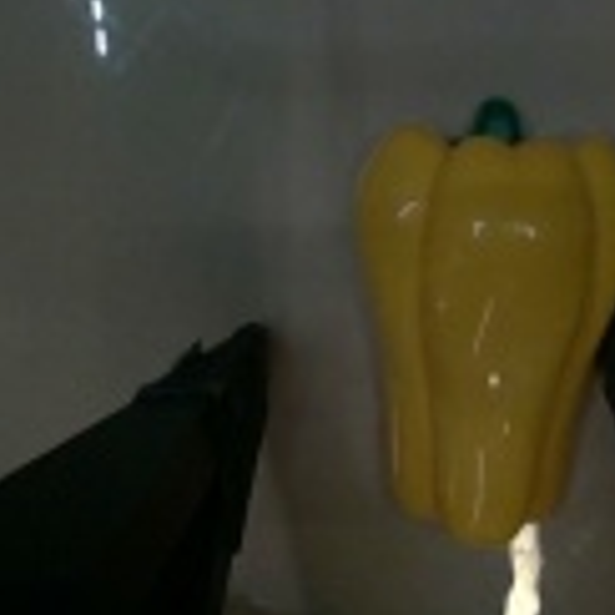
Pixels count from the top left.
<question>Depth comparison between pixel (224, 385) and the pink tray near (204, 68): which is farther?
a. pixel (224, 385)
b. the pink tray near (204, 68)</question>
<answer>b. the pink tray near (204, 68)</answer>
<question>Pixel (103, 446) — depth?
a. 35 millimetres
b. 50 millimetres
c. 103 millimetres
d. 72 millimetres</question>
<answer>c. 103 millimetres</answer>
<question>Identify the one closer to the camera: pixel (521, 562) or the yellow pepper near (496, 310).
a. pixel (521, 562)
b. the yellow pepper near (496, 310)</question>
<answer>b. the yellow pepper near (496, 310)</answer>
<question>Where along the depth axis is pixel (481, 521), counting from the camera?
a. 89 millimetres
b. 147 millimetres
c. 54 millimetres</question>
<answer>b. 147 millimetres</answer>
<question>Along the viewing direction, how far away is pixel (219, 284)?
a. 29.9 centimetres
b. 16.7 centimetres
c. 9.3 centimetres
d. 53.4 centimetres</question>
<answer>b. 16.7 centimetres</answer>
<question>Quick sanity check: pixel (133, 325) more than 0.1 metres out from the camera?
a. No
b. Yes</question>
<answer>b. Yes</answer>
